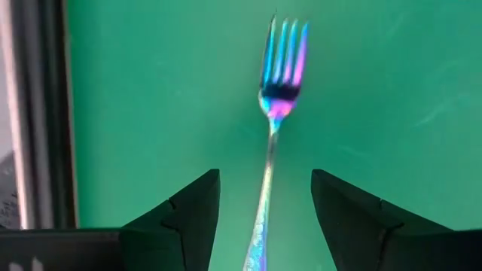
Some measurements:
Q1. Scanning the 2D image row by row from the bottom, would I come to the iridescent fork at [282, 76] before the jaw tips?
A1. no

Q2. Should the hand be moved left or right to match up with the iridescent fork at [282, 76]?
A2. right

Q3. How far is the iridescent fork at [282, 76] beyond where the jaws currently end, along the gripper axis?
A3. approx. 5.1 centimeters

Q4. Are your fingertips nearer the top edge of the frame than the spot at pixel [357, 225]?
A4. yes

